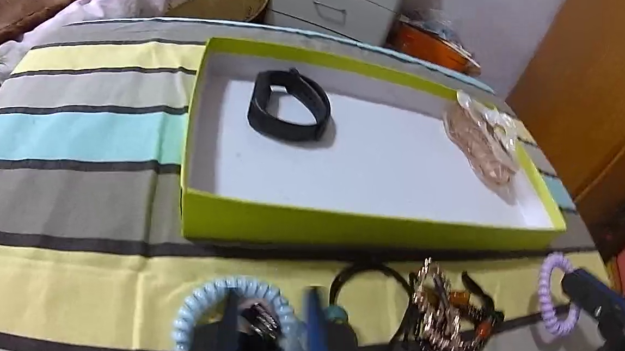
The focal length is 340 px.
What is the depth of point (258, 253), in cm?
16.1
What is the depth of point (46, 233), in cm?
14.1
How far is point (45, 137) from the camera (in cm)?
17.5
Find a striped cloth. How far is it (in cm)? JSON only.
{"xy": [56, 265], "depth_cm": 13.3}
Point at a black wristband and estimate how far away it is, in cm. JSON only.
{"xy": [307, 91], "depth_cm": 22.9}
